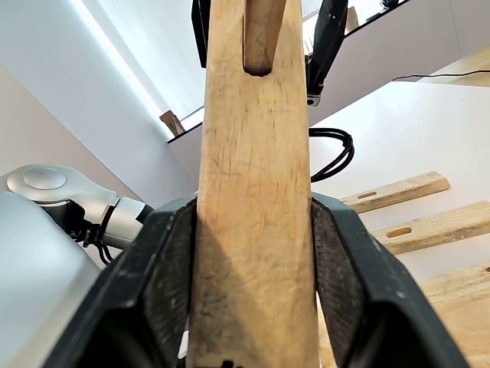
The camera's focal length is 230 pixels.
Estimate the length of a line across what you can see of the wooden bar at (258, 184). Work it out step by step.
Actual size ≈ 4.1 cm
Edges: (199, 184), (309, 184)
Size in pixels = 309 - 199 = 110 px
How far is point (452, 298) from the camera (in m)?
0.22
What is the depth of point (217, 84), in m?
0.10
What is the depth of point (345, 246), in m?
0.06
